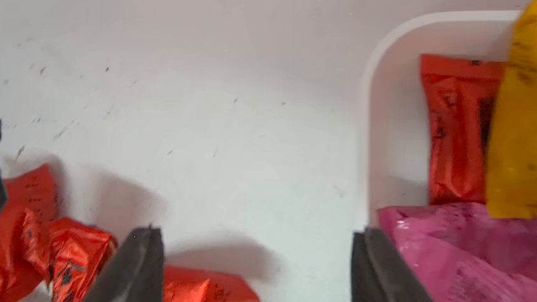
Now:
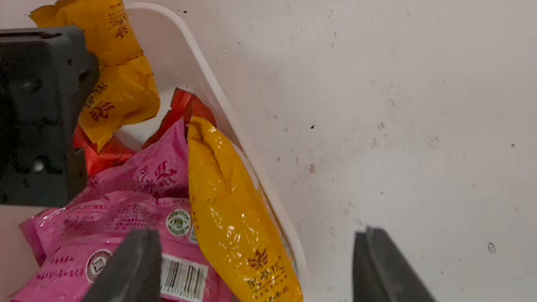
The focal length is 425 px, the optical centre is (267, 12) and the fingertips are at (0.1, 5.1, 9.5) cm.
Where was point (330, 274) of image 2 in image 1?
out of view
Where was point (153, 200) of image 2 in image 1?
out of view
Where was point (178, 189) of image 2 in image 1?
out of view
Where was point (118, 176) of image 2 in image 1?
[531, 257]
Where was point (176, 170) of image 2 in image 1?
out of view
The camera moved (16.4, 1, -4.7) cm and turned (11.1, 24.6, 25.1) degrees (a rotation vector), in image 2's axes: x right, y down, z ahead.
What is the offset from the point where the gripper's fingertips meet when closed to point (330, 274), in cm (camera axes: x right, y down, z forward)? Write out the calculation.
In image 1: out of view, so can't triangulate
Depth ≈ 28.6 cm
Right of the camera ≈ 4.3 cm
Down from the camera ≈ 16.5 cm
From the fingertips = (right, down, depth) - fingertips = (4.3, 16.5, 28.6) - (0.1, 5.1, 9.5) = (4.2, 11.4, 19.1) cm
Would the fingertips close on that exact spot? no
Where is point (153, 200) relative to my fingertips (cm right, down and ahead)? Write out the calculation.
In image 1: out of view, so can't triangulate
Depth ≈ 25.6 cm
Right of the camera ≈ -6.9 cm
Down from the camera ≈ 10.6 cm
From the fingertips = (right, down, depth) - fingertips = (-6.9, 10.6, 25.6) - (0.1, 5.1, 9.5) = (-7.0, 5.5, 16.1) cm
Would the fingertips close on that exact spot? no
